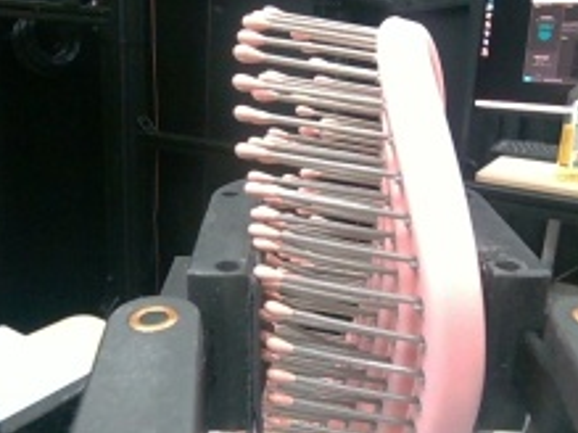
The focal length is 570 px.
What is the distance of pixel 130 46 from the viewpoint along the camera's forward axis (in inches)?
53.47

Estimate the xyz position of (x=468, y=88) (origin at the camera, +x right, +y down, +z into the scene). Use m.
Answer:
(0.478, -0.342, 1.510)

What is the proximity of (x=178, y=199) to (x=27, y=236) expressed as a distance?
37.2 cm

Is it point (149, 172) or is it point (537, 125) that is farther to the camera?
point (537, 125)

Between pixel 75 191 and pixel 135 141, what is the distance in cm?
21.5

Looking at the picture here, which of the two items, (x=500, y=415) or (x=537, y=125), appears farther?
(x=537, y=125)

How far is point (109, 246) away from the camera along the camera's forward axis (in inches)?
59.35

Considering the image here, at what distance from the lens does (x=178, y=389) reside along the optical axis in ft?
0.203

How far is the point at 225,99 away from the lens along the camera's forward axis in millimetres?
1427

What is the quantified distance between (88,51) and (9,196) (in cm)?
39.9

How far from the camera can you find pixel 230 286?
0.261ft

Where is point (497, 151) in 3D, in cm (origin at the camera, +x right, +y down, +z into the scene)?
(50.0, -15.6, 136.7)

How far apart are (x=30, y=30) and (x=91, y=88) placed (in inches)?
8.33

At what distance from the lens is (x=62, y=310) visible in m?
1.531

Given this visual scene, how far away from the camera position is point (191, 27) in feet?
4.281

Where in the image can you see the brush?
[368,278]

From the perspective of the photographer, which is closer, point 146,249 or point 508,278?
point 508,278

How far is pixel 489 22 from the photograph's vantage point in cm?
145.2
